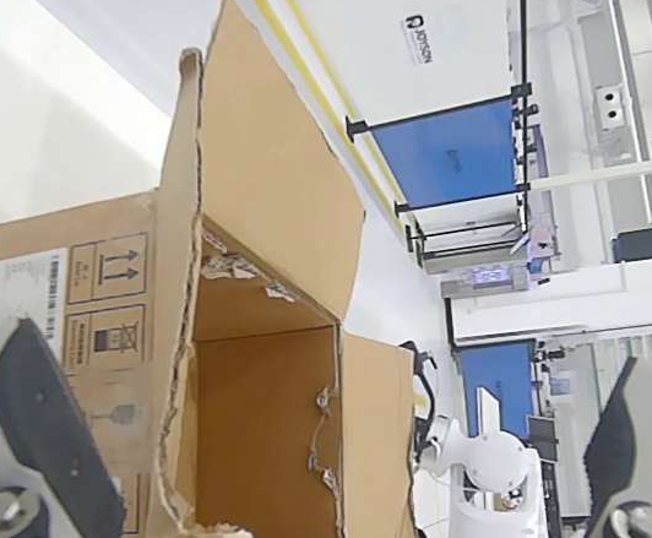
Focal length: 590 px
Of the two, pixel column 120, row 134 and pixel column 472, row 264, which is closest to the camera? Return JSON.
Answer:
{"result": "pixel column 120, row 134"}
Pixel column 406, row 3 is how far from pixel column 324, row 56? [cm] Return JSON.
Answer:
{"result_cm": 57}
Of pixel column 363, row 15 and pixel column 9, row 255, which one is farther from the camera? Return JSON.
Answer:
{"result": "pixel column 363, row 15"}
